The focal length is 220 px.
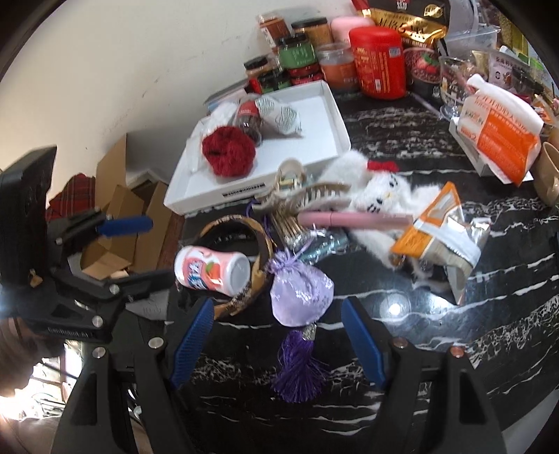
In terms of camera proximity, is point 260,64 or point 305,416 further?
point 260,64

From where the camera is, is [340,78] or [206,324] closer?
[206,324]

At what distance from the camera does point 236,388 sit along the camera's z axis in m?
0.203

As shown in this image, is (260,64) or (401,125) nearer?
(401,125)

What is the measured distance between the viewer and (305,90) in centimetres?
37.8

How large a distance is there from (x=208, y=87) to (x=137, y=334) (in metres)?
1.064

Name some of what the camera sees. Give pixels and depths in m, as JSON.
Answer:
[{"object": "white tray", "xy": [217, 199], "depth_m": 0.322}, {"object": "white plush toy", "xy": [380, 192], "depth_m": 0.209}, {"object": "red scrunchie", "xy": [229, 149], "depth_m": 0.302}, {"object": "pink-and-white peach bottle", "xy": [209, 269], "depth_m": 0.227}, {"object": "lilac sachet", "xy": [300, 293], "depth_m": 0.196}, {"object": "purple tassel", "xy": [297, 366], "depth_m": 0.192}]

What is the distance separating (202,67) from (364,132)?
47.6cm

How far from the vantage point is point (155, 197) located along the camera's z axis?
2.065 ft

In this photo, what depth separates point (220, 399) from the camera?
20.2cm

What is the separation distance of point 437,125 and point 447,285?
282 millimetres

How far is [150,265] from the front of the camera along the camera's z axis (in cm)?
58.3

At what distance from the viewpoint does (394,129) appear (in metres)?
0.283

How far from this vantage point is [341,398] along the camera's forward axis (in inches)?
6.45

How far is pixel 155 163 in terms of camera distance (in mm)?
737

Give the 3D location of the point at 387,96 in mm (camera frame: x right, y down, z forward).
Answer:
(214, -283, 306)

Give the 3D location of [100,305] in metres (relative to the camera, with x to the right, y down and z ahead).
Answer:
(-0.109, 0.039, 0.094)

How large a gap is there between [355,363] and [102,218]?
28.8cm
